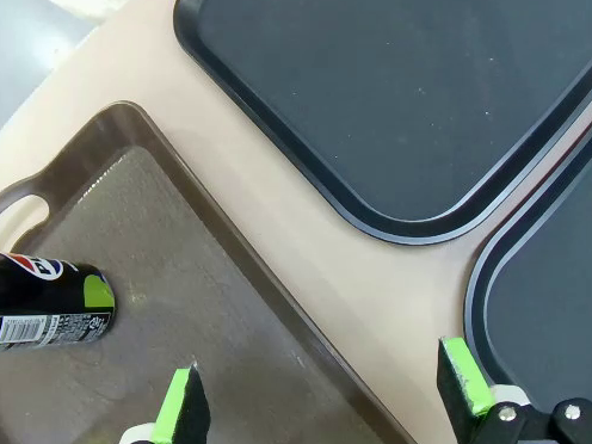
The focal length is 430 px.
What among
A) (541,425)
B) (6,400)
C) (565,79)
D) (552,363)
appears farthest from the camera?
(6,400)

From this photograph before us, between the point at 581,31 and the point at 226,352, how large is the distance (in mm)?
319

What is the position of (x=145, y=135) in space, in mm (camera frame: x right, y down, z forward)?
(-98, -57, 267)

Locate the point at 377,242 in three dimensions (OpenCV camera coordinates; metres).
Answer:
(0.046, 0.012, 0.242)

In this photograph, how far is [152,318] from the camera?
0.25 m

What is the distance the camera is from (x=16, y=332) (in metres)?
0.17

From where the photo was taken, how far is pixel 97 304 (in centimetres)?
23.4

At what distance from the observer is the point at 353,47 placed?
259mm

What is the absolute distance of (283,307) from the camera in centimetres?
24.1

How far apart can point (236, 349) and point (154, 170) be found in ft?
0.41

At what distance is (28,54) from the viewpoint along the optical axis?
1101 millimetres

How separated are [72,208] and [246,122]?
0.448 ft

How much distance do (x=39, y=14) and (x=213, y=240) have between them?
1347 mm

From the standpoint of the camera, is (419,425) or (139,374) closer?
(419,425)

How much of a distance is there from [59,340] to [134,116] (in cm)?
14.6

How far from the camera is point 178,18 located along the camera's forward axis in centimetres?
27.8

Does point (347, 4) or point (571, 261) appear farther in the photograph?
point (347, 4)

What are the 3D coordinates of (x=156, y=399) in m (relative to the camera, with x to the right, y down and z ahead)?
(-0.086, 0.111, 0.246)

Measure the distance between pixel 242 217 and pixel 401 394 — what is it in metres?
0.14

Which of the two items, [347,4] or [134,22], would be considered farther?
[134,22]

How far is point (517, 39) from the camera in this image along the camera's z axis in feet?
0.79

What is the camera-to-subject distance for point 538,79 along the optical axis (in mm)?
236

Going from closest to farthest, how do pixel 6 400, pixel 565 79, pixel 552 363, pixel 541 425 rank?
1. pixel 541 425
2. pixel 552 363
3. pixel 565 79
4. pixel 6 400
